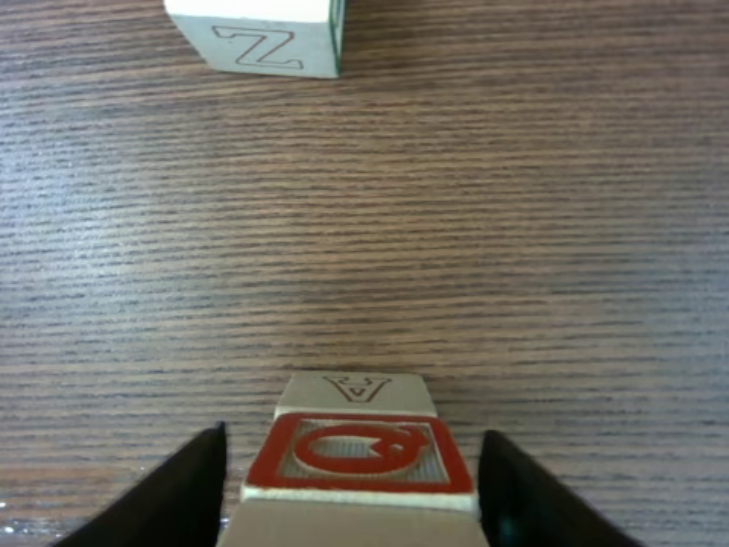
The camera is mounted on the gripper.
(1) Could you estimate how far the spot at (108, 365) is from the camera?
Solution: Roughly 4.8 in.
(2) What's the distance from my viewpoint to the spot at (688, 34)?
Solution: Roughly 4.6 in.
(3) Estimate the camera's range to the spot at (299, 210).
Solution: Roughly 4.7 in.
(4) depth of the spot at (316, 190)
Solution: Roughly 4.7 in.
